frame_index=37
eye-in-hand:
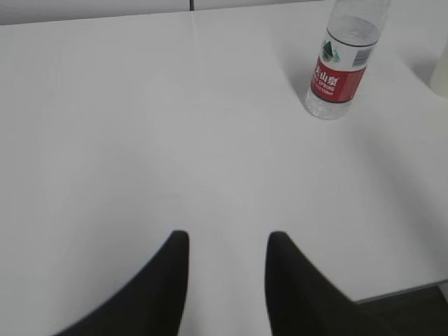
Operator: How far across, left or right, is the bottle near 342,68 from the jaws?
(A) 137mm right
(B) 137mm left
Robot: A
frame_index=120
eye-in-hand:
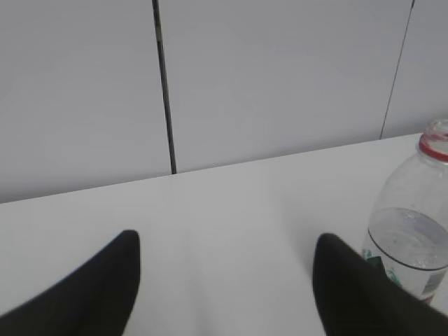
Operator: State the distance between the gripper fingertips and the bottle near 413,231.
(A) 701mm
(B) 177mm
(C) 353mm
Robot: B
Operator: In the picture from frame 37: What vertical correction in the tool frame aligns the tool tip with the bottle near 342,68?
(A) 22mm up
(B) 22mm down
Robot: A
